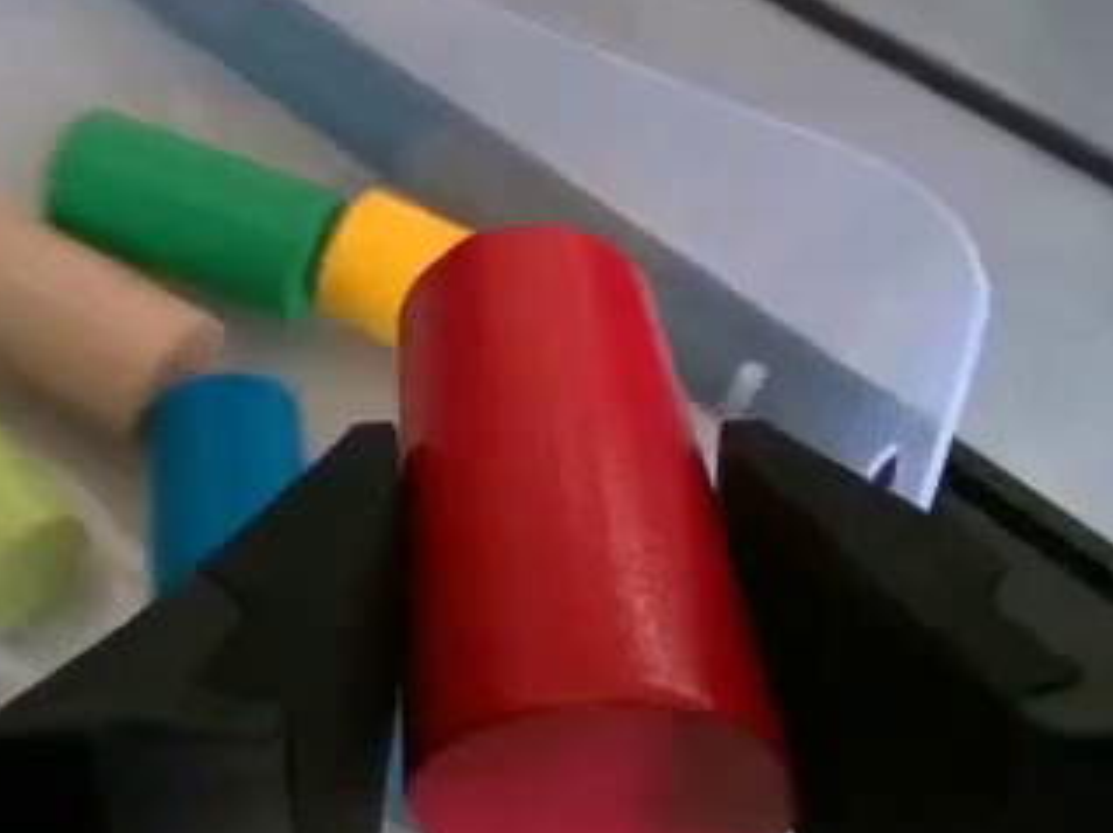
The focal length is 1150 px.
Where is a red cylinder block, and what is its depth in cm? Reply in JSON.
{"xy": [561, 547], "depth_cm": 8.5}
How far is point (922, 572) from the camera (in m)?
0.074
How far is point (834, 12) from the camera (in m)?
1.723
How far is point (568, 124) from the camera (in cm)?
23.8
